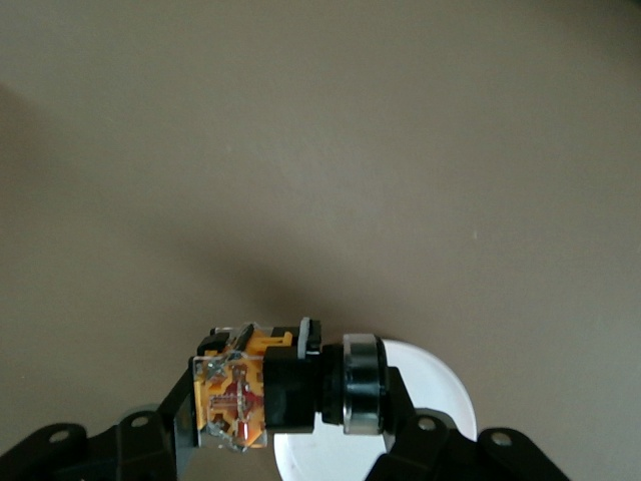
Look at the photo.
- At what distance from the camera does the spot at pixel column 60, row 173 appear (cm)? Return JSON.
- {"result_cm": 34.2}
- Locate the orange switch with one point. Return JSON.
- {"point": [291, 385]}
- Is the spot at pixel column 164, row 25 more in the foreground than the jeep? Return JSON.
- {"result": null}
